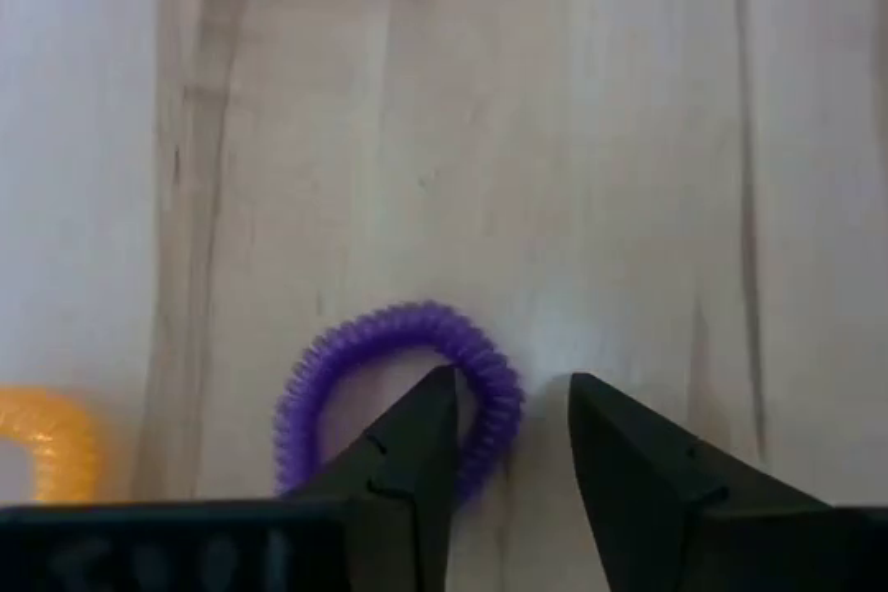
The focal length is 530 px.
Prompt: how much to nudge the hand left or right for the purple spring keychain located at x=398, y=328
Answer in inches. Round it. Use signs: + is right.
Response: -1

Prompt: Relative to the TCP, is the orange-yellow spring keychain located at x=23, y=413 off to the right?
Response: No.

